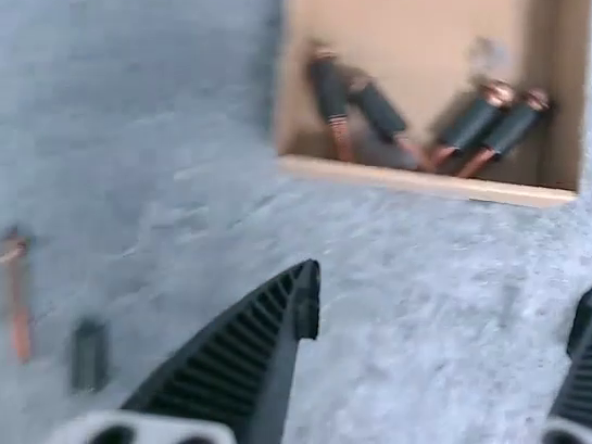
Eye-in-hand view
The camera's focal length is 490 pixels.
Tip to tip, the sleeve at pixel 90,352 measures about 4.3 centimetres.
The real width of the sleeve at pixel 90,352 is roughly 2.2 centimetres.
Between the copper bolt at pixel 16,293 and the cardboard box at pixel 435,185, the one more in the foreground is the cardboard box.
